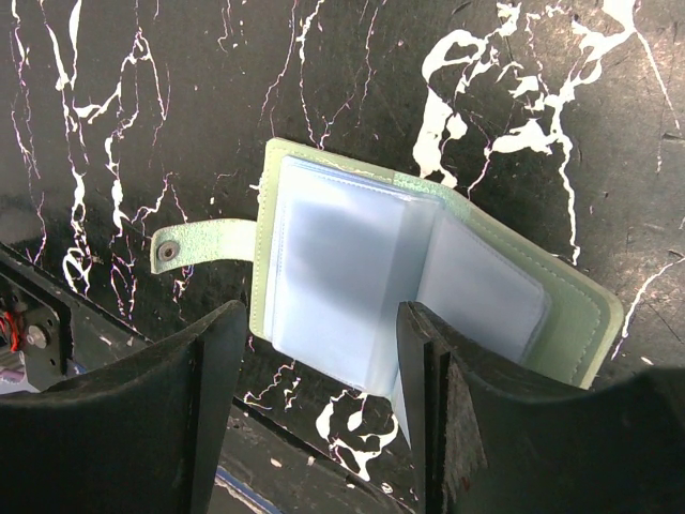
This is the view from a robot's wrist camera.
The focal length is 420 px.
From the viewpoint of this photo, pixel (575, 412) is 45 millimetres away.
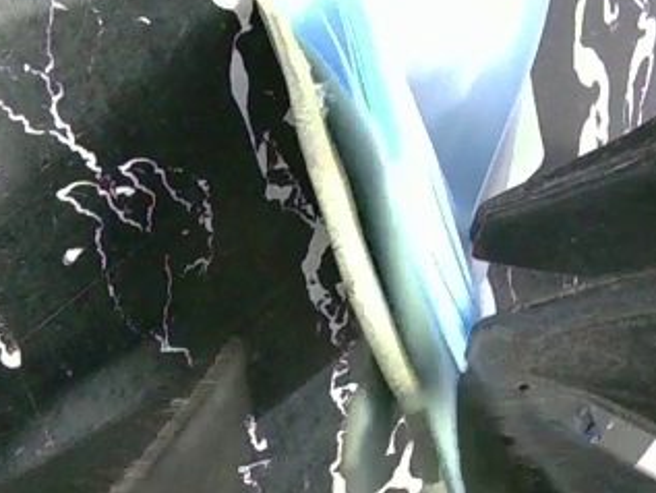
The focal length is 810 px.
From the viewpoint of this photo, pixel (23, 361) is 147 millimetres away.
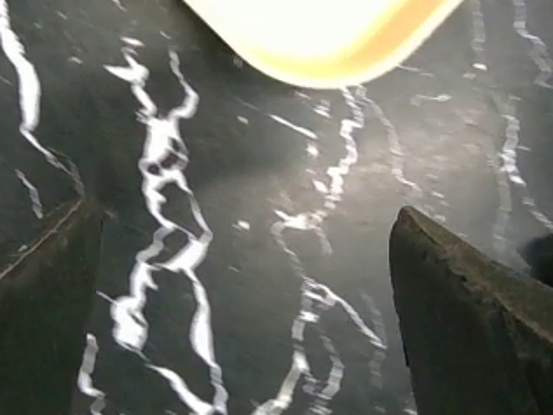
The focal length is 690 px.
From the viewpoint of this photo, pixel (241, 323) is 269 millimetres away.
